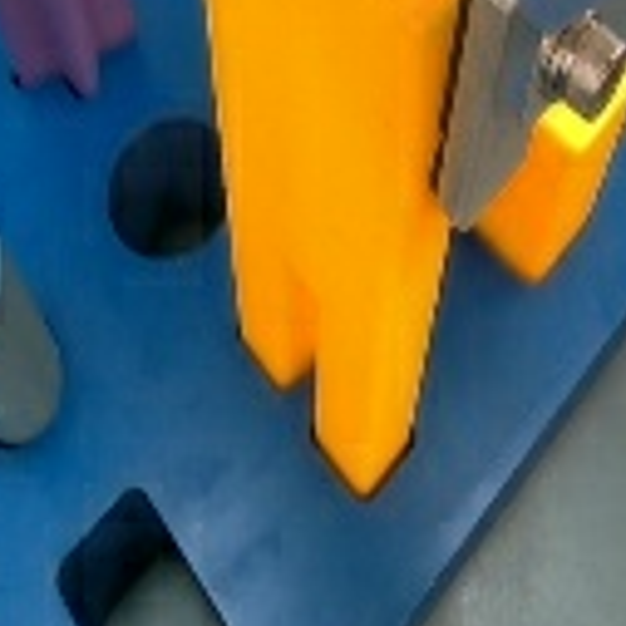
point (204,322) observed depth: 23.4cm
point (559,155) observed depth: 19.6cm
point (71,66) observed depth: 25.8cm
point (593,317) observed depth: 23.0cm
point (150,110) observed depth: 26.3cm
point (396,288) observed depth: 14.8cm
